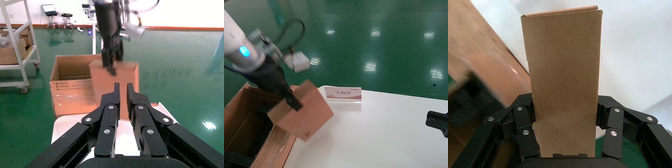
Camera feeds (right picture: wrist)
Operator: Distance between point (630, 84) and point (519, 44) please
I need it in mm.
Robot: 353 mm
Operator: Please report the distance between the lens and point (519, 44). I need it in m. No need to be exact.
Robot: 0.43 m
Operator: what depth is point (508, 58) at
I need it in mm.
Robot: 401 mm
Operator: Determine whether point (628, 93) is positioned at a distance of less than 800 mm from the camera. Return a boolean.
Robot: true
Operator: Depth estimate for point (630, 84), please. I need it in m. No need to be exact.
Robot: 0.48 m
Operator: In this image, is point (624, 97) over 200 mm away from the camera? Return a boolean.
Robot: true
